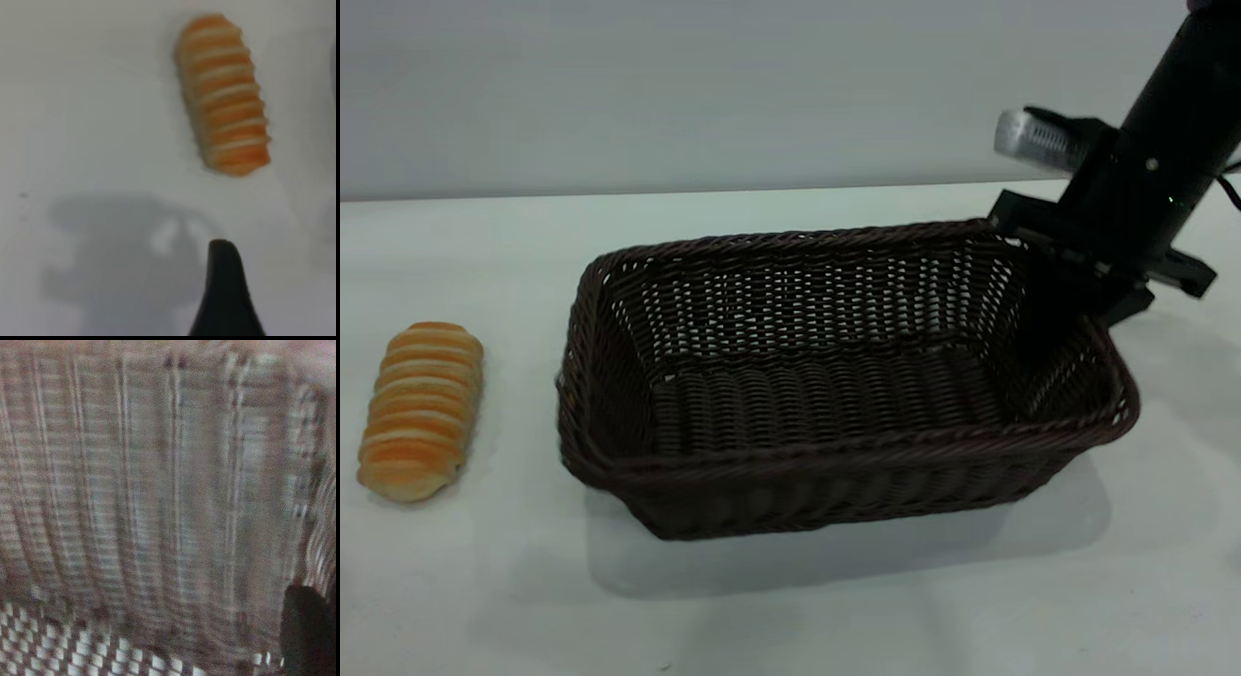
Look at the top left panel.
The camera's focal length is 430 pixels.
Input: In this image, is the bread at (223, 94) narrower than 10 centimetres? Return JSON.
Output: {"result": true}
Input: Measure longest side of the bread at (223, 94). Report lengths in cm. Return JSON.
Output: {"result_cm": 14.8}
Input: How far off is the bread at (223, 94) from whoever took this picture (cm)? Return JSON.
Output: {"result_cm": 36.6}
